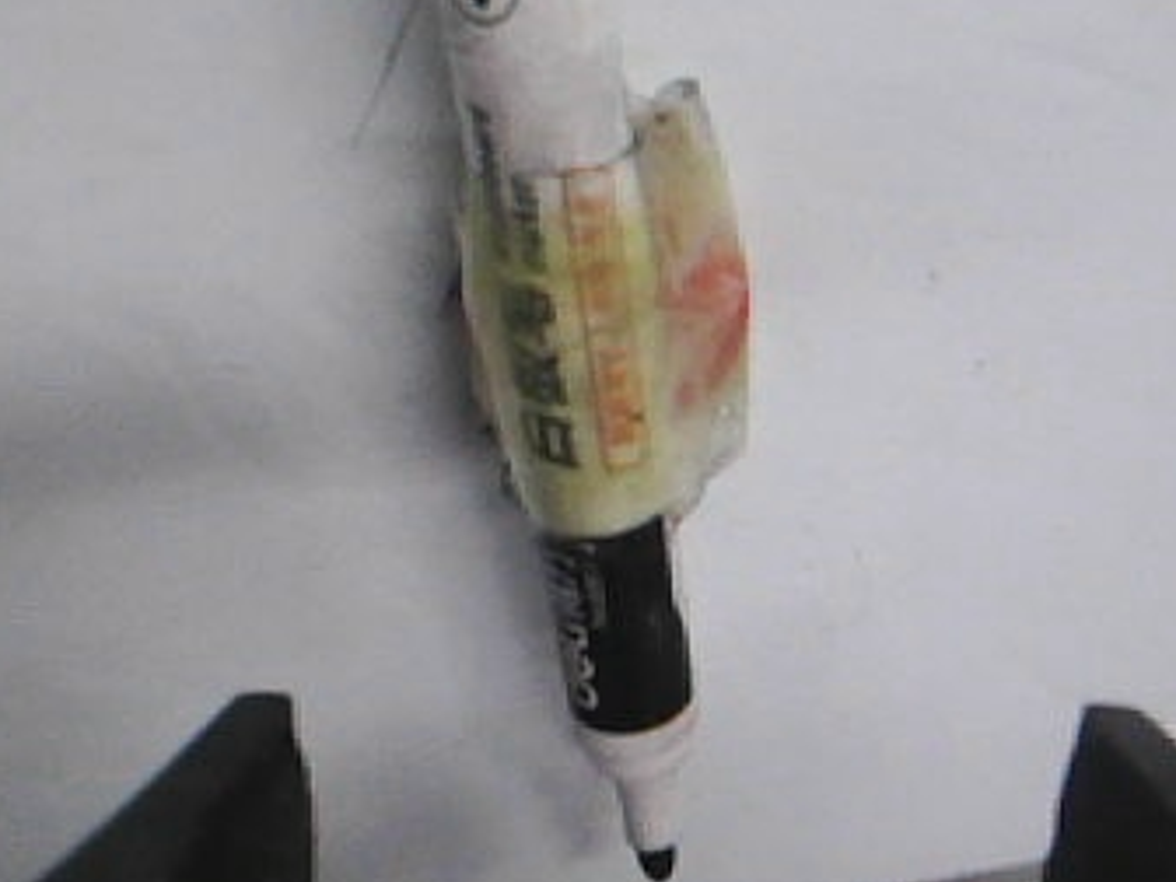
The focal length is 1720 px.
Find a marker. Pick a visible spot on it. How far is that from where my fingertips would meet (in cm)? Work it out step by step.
Where the fingertips would meet: at (678, 822), depth ~ 11.6 cm
Marker: at (561, 271), depth ~ 16.3 cm
Ahead = object depth - fingertip depth = 16.3 - 11.6 = 4.7 cm
Right of the fingertips ~ -1.1 cm
Down from the fingertips ~ -3.9 cm
Distance = sqrt(ahead**2 + right**2 + down**2) = sqrt(4.7**2 + (-1.1)**2 + (-3.9)**2) = 6.2 cm
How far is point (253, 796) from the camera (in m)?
0.10
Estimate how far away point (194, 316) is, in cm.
18.9
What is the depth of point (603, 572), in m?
0.18
